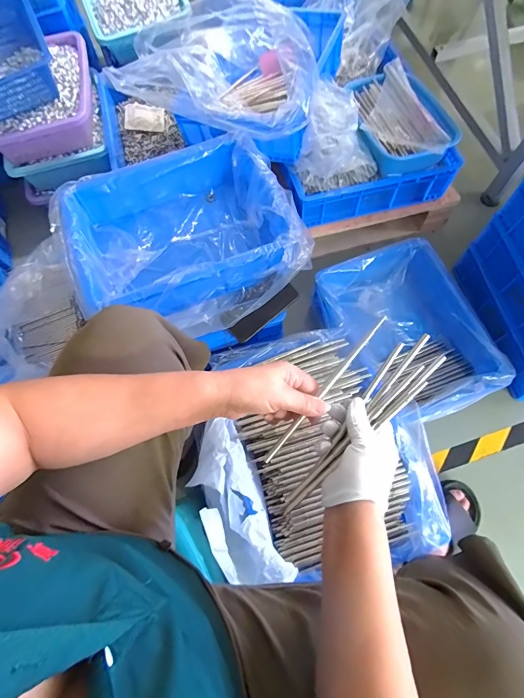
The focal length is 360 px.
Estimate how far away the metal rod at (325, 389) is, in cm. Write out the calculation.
Edges: (386, 316), (264, 463)
Actual span ~ 21.7 cm
Span in pixels = sqrt((386 - 264)**2 + (463 - 316)**2) = 191 px
Distance from the camera = focal length * actual span / span in pixels = 360 * 21.7 / 191 = 40.9 cm
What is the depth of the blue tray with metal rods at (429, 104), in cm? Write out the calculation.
Edges: (383, 72), (412, 171)
Actual span ~ 25.1 cm
Span in pixels = sqrt((412 - 383)**2 + (171 - 72)**2) = 103 px
Distance from the camera = focal length * actual span / span in pixels = 360 * 25.1 / 103 = 87.7 cm
